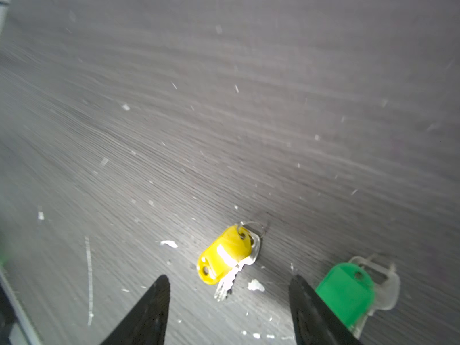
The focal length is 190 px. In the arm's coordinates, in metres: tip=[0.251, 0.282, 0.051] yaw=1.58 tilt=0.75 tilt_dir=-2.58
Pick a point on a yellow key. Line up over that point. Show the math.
Yellow key: at (230, 248)
Spot straight below the gripper: (254, 263)
Error right in the picture ~ -0.013 m
Error up in the picture ~ 0.010 m
Picture right, in the arm's axes = (cos(yaw), sin(yaw)) = (cos(1.58), sin(1.58)) = (-0.009, 1.000)
Picture up, in the arm's axes = (-sin(yaw), cos(yaw)) = (-1.000, -0.009)
Move = error right * picture right + error up * picture up = -0.013 * (-0.009, 1.000) + 0.010 * (-1.000, -0.009) = (-0.010, -0.013) m
New position = tip + move = (0.251, 0.282) + (-0.010, -0.013) = (0.241, 0.269) m
Distance to move = sqrt((-0.010)**2 + (-0.013)**2) = 0.016 m
Already lined up (within 0.02 m)? 0.016 < 0.02, so yes
